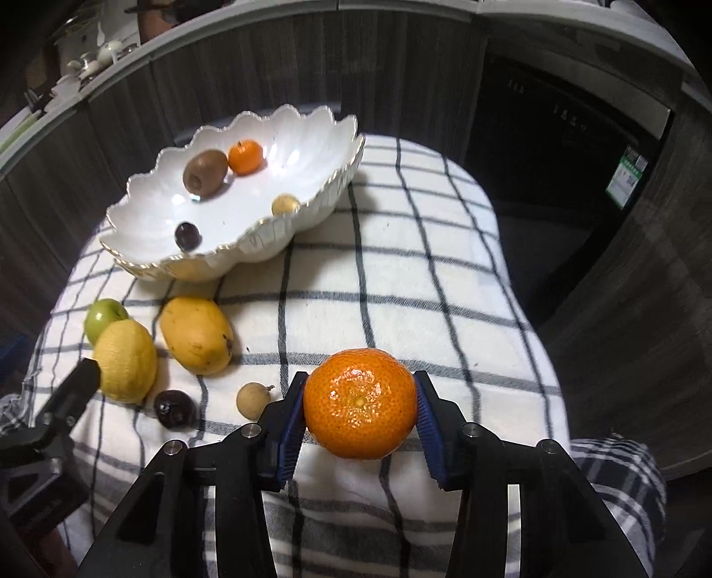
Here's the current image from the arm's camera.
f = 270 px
- Seen from the camera, which is farther off, the mango at [196, 336] or the kiwi at [205, 171]? Answer in a sentence.
- It would be the kiwi.
- Would you say the small tan longan at [252, 400] sits under 3.6 inches away from the camera? Yes or no?
- No
- I'm wondering how far the spot at pixel [306, 439] is from the scalloped white bowl at [307, 209]. I need it in inches. Round it. Tell me briefly.
- Close to 6 inches.
